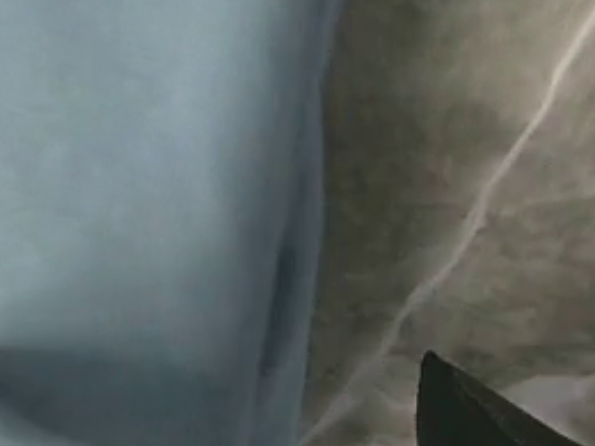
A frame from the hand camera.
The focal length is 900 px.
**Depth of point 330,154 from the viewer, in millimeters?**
153

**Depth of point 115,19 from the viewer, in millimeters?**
131

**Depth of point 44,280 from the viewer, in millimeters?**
142

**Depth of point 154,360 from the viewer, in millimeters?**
137

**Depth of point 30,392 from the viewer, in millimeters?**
147

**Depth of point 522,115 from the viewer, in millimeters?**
138

